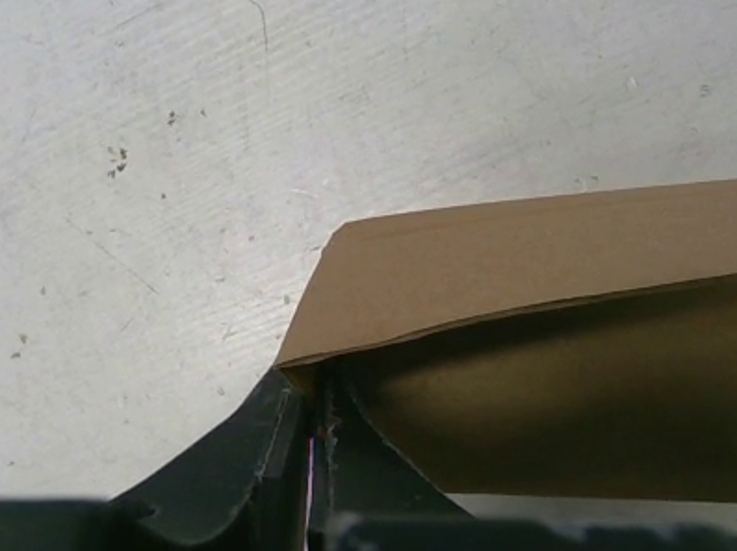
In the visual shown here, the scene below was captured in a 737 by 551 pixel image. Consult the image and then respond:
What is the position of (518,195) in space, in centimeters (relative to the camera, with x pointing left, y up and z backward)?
(-4.8, 2.5, -23.5)

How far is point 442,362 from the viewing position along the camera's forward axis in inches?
8.85

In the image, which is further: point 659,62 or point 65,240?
point 65,240

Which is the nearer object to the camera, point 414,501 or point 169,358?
point 414,501

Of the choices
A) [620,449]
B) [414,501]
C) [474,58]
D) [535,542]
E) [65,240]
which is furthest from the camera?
[65,240]

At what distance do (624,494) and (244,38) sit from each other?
0.646 feet

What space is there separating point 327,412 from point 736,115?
0.18 metres

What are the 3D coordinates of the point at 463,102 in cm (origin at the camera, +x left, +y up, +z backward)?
(-3.1, 5.6, -24.1)

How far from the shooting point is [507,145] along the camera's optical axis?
23.7cm

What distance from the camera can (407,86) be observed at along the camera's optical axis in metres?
0.24

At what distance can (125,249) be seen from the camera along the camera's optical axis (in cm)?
26.2

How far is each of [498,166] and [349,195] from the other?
0.05 metres

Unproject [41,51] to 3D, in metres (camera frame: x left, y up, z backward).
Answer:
(0.125, 0.086, -0.275)

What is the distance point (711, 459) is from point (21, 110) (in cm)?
26.8

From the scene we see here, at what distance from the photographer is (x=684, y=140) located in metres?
0.23

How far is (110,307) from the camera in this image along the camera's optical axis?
26.1cm

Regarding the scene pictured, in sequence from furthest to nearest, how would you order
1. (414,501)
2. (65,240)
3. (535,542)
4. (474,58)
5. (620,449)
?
(65,240), (474,58), (620,449), (414,501), (535,542)

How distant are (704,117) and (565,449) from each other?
0.11 m

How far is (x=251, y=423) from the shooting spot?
0.10 meters

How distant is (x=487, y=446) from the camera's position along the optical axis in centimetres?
22.3

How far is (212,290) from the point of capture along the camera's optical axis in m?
0.25

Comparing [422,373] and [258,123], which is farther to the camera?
[258,123]

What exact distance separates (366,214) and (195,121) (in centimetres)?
7.2
